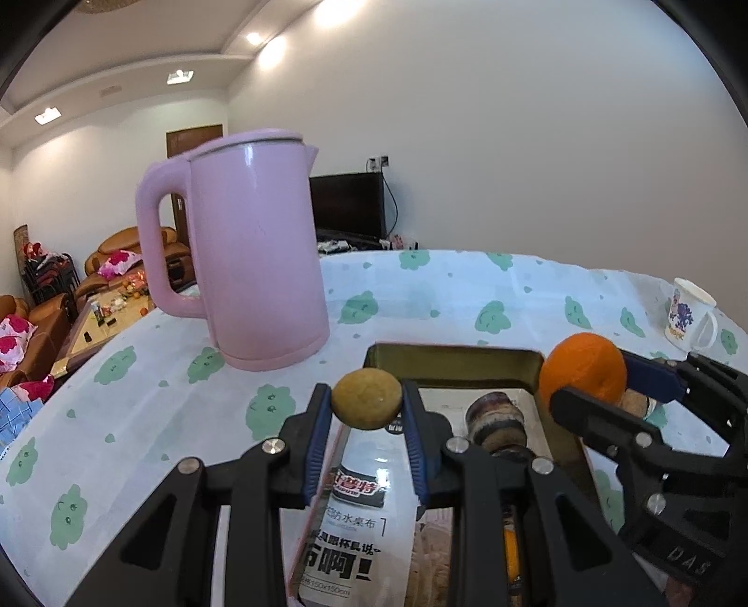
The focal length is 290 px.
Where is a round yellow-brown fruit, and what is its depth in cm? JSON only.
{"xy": [367, 397], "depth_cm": 10.6}
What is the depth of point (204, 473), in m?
0.063
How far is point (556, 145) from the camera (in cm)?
92.1
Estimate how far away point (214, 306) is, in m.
0.253
